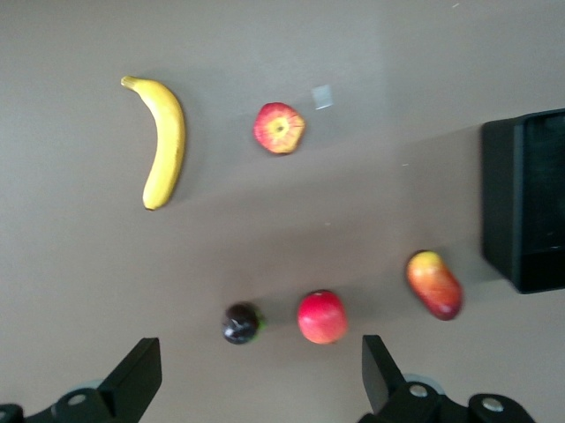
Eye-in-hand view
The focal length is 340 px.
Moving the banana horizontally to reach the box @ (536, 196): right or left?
right
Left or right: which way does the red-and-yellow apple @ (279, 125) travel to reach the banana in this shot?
left
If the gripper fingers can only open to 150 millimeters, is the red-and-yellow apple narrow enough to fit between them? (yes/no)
yes
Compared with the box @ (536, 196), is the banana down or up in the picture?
up
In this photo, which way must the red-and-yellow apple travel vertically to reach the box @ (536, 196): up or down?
down
